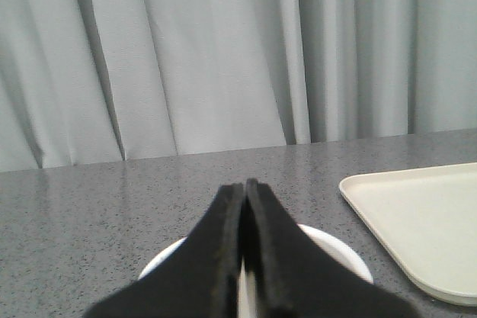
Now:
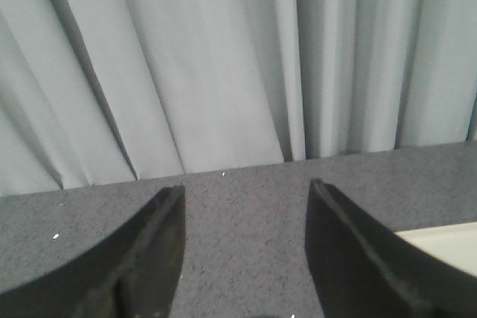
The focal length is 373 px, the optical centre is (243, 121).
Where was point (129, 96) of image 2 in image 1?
[126, 52]
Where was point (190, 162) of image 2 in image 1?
[185, 141]
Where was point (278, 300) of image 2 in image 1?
hidden
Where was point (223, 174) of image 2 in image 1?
[220, 155]
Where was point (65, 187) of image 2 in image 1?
[45, 166]
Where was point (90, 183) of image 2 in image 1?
[72, 162]
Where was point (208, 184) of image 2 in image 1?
[202, 161]
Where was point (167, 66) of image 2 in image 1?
[168, 31]
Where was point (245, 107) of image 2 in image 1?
[245, 77]
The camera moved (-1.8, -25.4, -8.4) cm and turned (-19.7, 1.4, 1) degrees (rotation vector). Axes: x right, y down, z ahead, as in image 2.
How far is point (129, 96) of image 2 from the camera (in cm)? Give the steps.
Same point in image 1: (126, 52)
Lens distortion: small
Corrected for the turn = (126, 52) rotated by (19.7, -1.4, -1) degrees = (96, -95)
Disparity in y = -95 − 96 = -191 px
Pixels from centre = -95 − 121 = -216 px
Depth = (focal length × move down − pixels from centre × move ahead) ÷ disparity = (373 × (-25.4) − (-216) × (-8.4)) ÷ (-191) = (-9474.2 − 1814.4) ÷ (-191) = -11288.6 ÷ (-191) = 59.1 cm
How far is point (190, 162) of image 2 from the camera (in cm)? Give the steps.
Same point in image 1: (185, 141)
Lens distortion: small
Corrected for the turn = (185, 141) rotated by (19.7, -1.4, -1) degrees = (172, 11)
Disparity in y = 11 − 162 = -151 px
Pixels from centre = 11 − 121 = -110 px
Depth = (focal length × move down − pixels from centre × move ahead) ÷ disparity = (373 × (-25.4) − (-110) × (-8.4)) ÷ (-151) = (-9474.2 − 924) ÷ (-151) = -10398.2 ÷ (-151) = 68.9 cm
